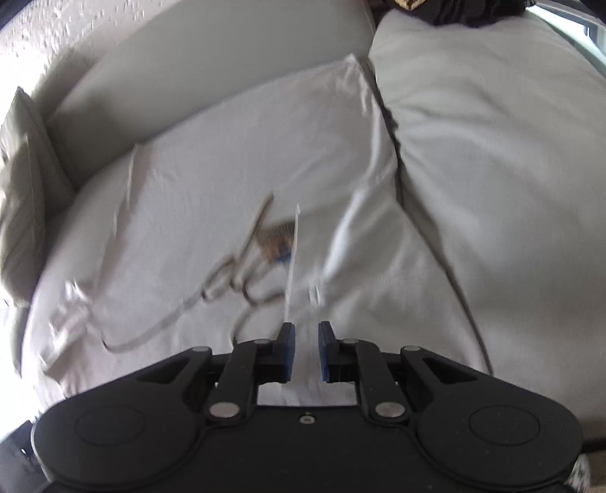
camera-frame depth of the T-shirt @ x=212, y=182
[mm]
355 mm
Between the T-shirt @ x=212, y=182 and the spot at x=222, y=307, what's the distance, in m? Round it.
0.19 m
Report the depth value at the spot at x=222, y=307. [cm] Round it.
26 cm
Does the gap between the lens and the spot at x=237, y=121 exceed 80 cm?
Nope
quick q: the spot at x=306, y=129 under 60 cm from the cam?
Yep
